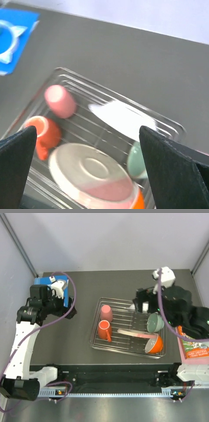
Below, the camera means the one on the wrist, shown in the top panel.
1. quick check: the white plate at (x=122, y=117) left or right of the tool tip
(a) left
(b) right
b
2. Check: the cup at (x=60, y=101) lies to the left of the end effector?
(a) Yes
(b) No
a
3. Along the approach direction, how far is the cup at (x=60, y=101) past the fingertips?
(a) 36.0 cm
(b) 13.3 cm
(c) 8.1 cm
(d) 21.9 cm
d
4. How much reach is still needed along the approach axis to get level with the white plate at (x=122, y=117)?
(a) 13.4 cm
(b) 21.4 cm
a
